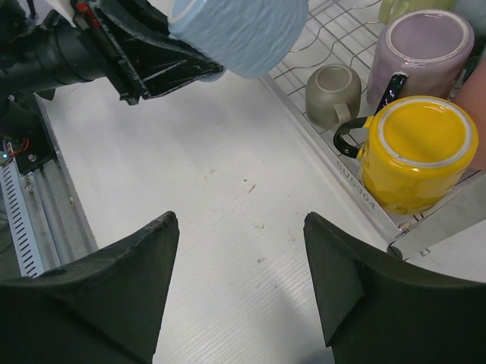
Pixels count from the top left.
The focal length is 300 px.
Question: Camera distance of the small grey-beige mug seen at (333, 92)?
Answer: approximately 318 mm

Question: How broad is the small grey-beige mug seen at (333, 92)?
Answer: approximately 60 mm

